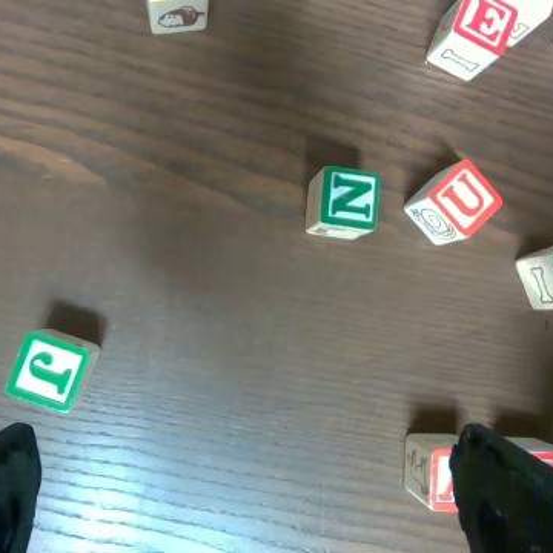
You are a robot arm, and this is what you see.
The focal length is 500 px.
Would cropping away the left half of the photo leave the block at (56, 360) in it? No.
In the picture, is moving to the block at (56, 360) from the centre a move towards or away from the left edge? Towards.
